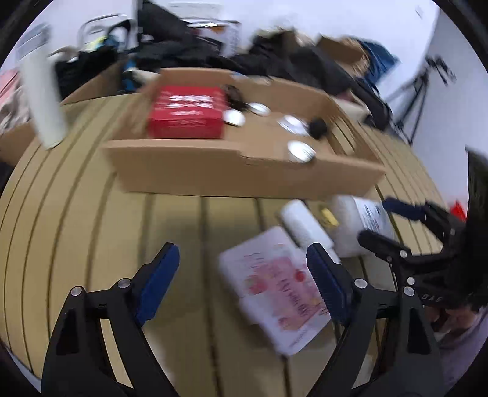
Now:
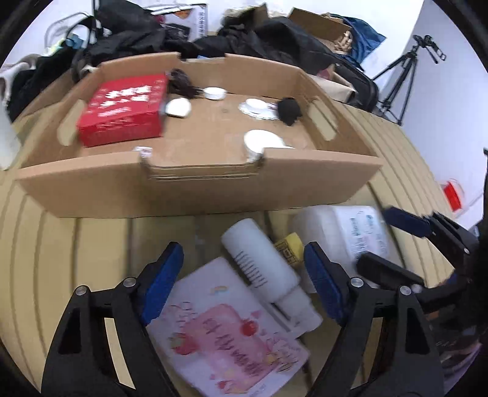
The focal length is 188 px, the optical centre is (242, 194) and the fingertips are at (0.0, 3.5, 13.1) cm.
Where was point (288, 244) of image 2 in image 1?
[325, 218]
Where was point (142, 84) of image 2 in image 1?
[202, 94]
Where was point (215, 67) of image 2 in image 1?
[261, 87]
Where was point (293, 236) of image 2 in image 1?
[328, 212]
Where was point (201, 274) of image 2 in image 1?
[267, 235]
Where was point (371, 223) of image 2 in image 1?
[379, 211]
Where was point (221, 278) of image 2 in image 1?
[280, 239]
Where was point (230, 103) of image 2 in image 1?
[272, 118]
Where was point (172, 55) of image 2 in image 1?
[226, 72]
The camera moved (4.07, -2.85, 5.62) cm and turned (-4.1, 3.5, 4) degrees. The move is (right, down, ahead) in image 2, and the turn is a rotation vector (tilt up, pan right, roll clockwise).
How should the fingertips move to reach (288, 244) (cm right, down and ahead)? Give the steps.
In image 1: (325, 218)
Lens distortion: small
With the camera's turn undone = (325, 218) rotated by (4.1, -3.5, -4) degrees = (312, 199)
Shift in y = 199 − 244 = -45 px
Pixels from centre = 199 − 194 = 5 px
Depth = (focal length × move down − pixels from centre × move ahead) / shift = (188 × (-2.85) − 5 × 5.62) / (-45) = (-535.8 − 28.1) / (-45) = -563.9 / (-45) = 12.5 cm
Right of the camera ≈ 3.2 cm
Down from the camera ≈ 3.5 cm
Offset = (right, down, depth) − fingertips = (3.2, 3.5, 12.5) − (0.0, 3.5, 13.1) = (3.2, 0.0, -0.6) cm
Would closing now pinch that exact spot? maybe
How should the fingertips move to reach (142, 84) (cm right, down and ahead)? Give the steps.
In image 1: (202, 94)
Lens distortion: too large to triangulate
Depth by eye ≈ 18.7 cm
Right of the camera ≈ -12.9 cm
Down from the camera ≈ -14.2 cm
Offset = (right, down, depth) − fingertips = (-12.9, -14.2, 18.7) − (0.0, 3.5, 13.1) = (-12.9, -17.7, 5.6) cm
Would closing now pinch that exact spot? no
